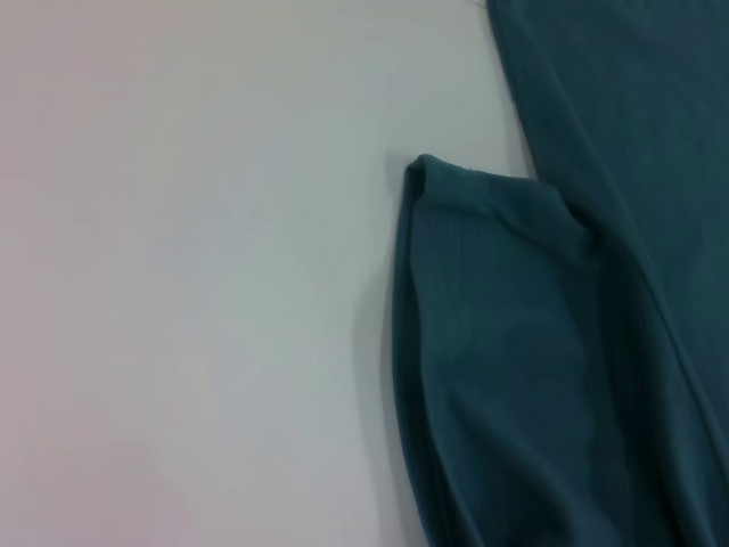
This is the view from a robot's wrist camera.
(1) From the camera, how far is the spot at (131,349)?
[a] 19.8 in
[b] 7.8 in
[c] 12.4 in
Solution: [b] 7.8 in
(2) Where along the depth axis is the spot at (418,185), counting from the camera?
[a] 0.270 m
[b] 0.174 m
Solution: [a] 0.270 m
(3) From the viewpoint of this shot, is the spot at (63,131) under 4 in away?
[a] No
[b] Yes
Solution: [a] No
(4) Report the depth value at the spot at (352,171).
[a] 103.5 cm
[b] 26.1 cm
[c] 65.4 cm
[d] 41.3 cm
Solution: [b] 26.1 cm
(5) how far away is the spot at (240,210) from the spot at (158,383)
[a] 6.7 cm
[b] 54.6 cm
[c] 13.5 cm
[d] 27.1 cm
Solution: [a] 6.7 cm
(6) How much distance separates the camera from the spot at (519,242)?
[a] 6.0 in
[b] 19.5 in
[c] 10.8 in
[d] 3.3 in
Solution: [c] 10.8 in
